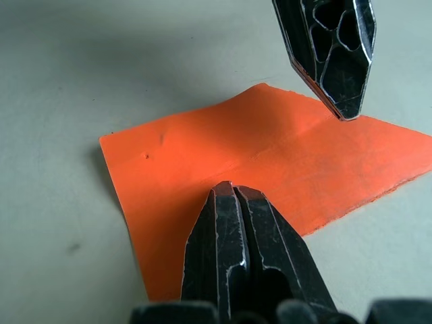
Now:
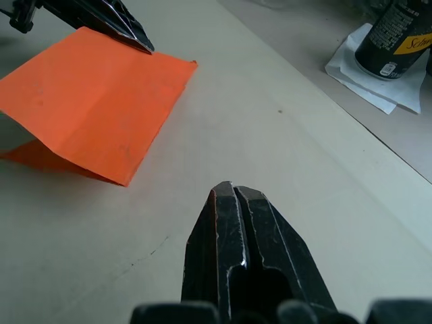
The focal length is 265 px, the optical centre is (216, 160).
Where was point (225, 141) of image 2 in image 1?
out of view
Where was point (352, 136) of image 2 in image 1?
out of view
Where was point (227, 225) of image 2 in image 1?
on the gripper
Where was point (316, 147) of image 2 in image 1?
out of view
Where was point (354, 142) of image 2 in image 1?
out of view
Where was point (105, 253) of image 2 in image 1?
out of view
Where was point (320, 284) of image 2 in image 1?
on the gripper
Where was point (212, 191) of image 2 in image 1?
on the gripper
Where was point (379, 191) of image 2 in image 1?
out of view
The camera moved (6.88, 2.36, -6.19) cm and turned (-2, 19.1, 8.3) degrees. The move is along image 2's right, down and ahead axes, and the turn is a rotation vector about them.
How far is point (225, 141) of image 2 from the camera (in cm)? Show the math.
Match in image 1: out of view, so can't triangulate
Estimated depth ≈ 19.0 cm
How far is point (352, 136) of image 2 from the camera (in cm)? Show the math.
Match in image 1: out of view, so can't triangulate
Estimated depth ≈ 22.7 cm
